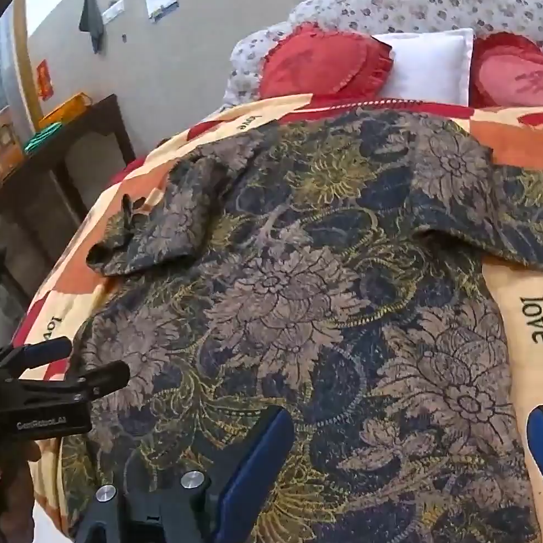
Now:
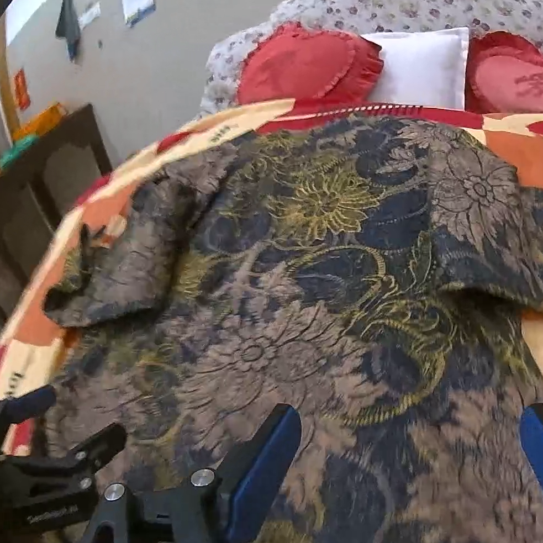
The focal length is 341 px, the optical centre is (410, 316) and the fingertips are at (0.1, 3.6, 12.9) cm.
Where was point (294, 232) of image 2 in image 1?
[308, 198]
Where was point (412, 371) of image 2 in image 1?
[390, 292]
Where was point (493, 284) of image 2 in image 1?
[453, 229]
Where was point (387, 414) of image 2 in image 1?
[368, 319]
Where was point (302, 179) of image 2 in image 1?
[316, 159]
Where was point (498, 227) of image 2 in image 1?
[466, 191]
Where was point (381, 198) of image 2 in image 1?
[378, 172]
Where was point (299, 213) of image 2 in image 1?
[312, 184]
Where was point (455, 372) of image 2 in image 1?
[423, 294]
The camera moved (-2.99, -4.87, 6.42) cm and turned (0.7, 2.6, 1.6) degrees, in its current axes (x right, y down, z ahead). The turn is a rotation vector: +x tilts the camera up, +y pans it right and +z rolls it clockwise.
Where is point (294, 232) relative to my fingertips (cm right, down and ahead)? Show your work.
In image 1: (308, 198)
Lens distortion: too large to triangulate
Depth by eye ≈ 27.2 cm
Right of the camera ≈ -9.9 cm
Down from the camera ≈ -7.1 cm
Offset = (right, down, depth) - fingertips = (-9.9, -7.1, 27.2) - (0.1, 3.6, 12.9) = (-10.0, -10.7, 14.3) cm
Would the fingertips close on that exact spot? no
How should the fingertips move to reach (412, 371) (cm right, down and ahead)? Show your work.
In image 1: (390, 292)
Lens distortion: small
Without the rotation = (390, 292) rotated by (-0.7, -2.6, -1.6) degrees = (374, 297)
Parallax in y = 297 - 371 = -74 px
Pixels from centre = 297 - 316 = -19 px
Depth = (focal length · move down - pixels from centre · move ahead) / parallax = (341 · (-4.87) - (-19) · 6.42) / (-74) = (-1660.67 - (-121.98)) / (-74) = -1538.69 / (-74) = 20.8 cm
Right of the camera = (x - centre x) · depth / focal length = (412 - 410) · 20.8 / 341 = 0.1 cm
Down from the camera = (y - centre y) · depth / focal length = (371 - 316) · 20.8 / 341 = 3.4 cm
Offset = (right, down, depth) - fingertips = (0.1, 3.4, 20.8) - (0.1, 3.6, 12.9) = (0.0, -0.2, 7.9) cm
Would the fingertips close on that exact spot? no
